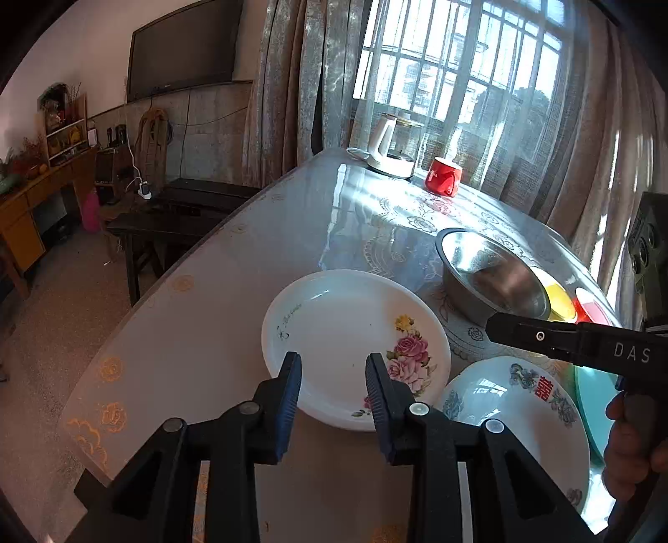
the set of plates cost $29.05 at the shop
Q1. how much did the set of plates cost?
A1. $29.05

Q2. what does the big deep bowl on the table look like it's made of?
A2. shiny metal, maybe stainless steel

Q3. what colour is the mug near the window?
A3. the mug is red.

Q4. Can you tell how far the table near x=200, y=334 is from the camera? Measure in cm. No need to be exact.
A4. 20 cm

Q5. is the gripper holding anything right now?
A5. no, its jaws look empty

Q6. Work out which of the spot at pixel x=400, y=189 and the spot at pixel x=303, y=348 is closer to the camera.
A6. the spot at pixel x=303, y=348

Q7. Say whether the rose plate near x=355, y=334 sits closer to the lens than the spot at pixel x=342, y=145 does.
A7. yes

